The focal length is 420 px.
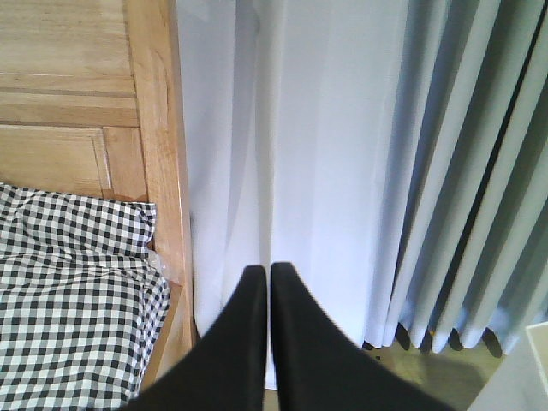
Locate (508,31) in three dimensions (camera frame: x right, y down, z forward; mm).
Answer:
(472, -304, 827)

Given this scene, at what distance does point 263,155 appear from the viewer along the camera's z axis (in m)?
0.813

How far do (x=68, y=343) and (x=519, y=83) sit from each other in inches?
36.41

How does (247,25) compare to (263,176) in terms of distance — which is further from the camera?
(263,176)

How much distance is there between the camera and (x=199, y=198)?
89.1 cm

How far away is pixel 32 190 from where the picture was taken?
0.778 meters

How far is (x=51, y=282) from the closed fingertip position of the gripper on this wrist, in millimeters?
632

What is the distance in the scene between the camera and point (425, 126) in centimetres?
92.5

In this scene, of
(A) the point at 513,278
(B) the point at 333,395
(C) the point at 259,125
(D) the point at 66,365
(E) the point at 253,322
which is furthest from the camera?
(A) the point at 513,278

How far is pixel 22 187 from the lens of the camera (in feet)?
2.573

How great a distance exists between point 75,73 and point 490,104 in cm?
79.2

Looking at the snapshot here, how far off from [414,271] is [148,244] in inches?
27.97

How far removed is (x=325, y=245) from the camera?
918 mm

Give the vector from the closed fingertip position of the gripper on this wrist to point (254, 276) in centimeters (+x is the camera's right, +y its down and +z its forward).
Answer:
(-0.3, -0.8, -1.2)

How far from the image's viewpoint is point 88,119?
720 mm

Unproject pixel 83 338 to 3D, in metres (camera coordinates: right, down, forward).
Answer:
(-0.250, 0.209, 0.593)

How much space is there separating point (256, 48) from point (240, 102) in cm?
11.0

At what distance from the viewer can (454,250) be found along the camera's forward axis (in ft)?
3.467

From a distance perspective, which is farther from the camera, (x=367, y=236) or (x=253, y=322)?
(x=367, y=236)

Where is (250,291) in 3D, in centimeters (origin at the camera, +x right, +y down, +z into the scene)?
(-0.3, 2.4, 9.9)

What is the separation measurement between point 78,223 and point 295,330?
746mm

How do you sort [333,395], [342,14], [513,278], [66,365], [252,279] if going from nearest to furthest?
[333,395], [252,279], [66,365], [342,14], [513,278]

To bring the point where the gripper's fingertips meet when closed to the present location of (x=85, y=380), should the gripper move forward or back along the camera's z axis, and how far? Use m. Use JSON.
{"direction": "forward", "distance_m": 0.429}

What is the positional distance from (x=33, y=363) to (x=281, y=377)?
0.604m

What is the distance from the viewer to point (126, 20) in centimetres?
64.5

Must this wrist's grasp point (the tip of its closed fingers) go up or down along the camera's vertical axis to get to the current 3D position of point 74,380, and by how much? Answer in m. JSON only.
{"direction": "down", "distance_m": 0.216}
